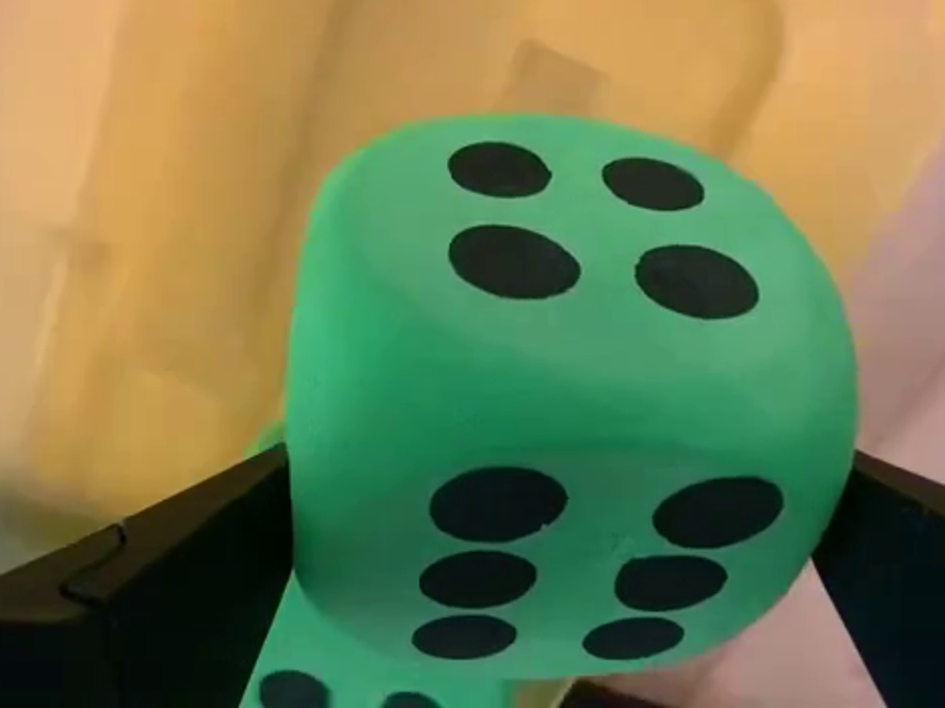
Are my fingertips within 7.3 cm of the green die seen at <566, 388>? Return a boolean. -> true
